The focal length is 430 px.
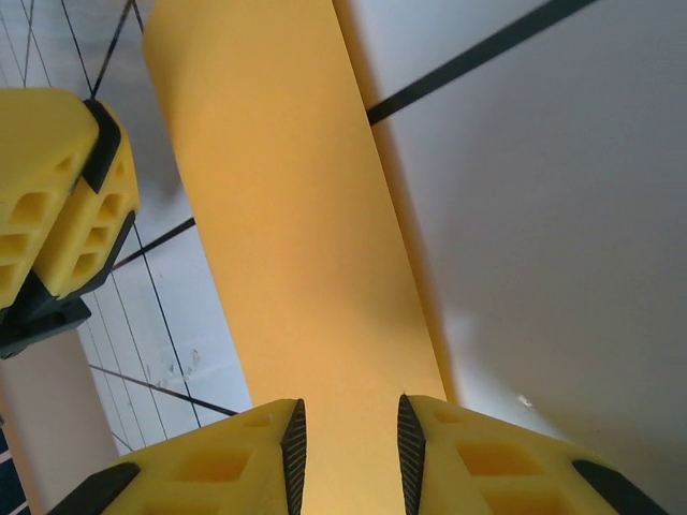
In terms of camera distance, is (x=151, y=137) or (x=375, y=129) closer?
(x=375, y=129)

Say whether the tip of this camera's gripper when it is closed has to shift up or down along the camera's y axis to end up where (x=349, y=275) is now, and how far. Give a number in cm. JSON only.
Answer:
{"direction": "up", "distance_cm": 3.1}

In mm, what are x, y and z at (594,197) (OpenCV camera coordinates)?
(43, -11, 72)

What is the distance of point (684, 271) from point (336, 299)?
0.085m

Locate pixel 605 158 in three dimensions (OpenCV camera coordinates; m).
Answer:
(0.043, -0.017, 0.069)

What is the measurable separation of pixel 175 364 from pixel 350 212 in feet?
0.693

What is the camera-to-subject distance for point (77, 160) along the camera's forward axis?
11.5 centimetres

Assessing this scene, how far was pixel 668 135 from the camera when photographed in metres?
0.063

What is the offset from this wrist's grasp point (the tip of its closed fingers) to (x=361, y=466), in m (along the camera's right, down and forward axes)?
(0.004, 0.035, 0.051)

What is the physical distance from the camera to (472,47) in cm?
8.1

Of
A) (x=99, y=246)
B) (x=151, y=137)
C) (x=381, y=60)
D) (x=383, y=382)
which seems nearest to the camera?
(x=381, y=60)

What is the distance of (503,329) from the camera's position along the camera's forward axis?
92mm

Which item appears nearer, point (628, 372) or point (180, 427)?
point (628, 372)

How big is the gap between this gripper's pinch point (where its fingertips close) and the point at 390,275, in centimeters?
3.7

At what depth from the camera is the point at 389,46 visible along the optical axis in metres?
0.094

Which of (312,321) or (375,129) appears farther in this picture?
(312,321)

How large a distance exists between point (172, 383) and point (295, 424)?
24.4 cm

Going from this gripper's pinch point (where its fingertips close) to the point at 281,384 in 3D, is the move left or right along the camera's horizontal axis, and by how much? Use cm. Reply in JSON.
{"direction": "left", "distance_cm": 2.7}

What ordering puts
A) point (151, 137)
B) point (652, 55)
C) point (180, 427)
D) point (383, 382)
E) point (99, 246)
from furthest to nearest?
point (180, 427) → point (151, 137) → point (99, 246) → point (383, 382) → point (652, 55)

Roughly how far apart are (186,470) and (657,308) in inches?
3.21

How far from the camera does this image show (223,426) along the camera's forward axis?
7.6 cm

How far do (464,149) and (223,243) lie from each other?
116 millimetres

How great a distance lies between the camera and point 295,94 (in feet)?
0.390

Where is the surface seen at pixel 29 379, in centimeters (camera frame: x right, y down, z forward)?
(-42.5, 15.9, 56.8)

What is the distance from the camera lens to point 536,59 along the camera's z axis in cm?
7.3

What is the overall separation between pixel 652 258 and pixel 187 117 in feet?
0.534

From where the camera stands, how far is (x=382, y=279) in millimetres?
113
